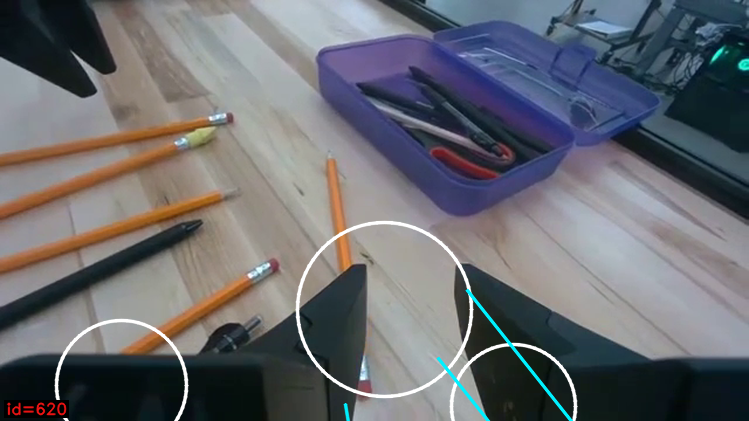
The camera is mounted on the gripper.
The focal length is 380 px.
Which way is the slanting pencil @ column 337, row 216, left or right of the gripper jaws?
Left
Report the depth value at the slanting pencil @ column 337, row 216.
25.8 centimeters
